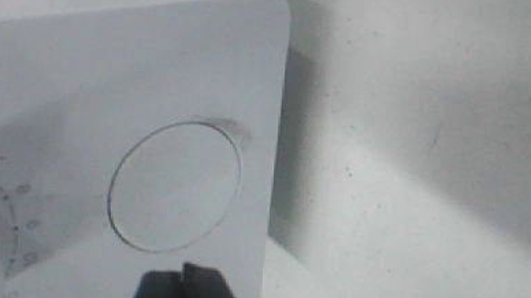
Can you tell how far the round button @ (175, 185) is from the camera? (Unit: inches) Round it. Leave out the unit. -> 7
